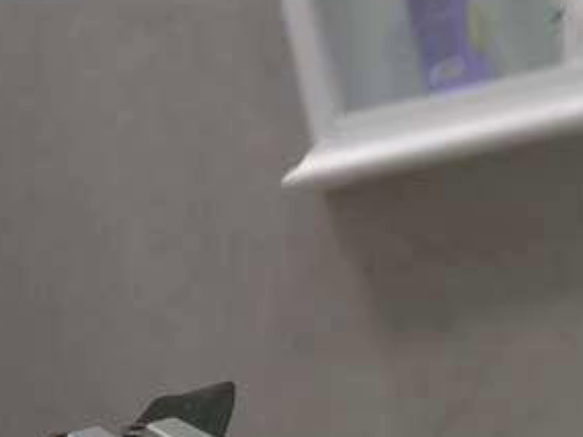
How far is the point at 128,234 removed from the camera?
0.672 metres

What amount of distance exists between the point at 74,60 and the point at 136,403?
0.283 meters

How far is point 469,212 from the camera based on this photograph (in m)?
0.611

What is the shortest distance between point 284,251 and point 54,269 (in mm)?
193

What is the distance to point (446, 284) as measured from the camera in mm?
618

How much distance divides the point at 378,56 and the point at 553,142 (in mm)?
149

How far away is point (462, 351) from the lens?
0.618 metres

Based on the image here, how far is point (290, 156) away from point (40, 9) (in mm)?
239

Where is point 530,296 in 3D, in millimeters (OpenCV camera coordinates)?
(184, 60, 605)

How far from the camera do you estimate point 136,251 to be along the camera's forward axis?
67.2 centimetres

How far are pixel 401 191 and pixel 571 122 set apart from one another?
16.9 centimetres

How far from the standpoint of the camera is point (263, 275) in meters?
0.650

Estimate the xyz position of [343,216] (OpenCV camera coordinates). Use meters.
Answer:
(0.042, -0.002, 0.633)

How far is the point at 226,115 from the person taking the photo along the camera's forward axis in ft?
2.132

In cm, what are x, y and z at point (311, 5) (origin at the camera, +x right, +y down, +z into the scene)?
(1.4, -14.2, 53.6)

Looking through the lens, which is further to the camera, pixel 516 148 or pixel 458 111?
pixel 516 148

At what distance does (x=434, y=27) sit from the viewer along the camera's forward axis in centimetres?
53.1

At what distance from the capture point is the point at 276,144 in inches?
25.30

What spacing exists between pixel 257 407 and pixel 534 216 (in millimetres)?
267

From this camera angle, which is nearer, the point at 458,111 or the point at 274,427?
the point at 458,111

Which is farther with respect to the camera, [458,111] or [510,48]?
[510,48]
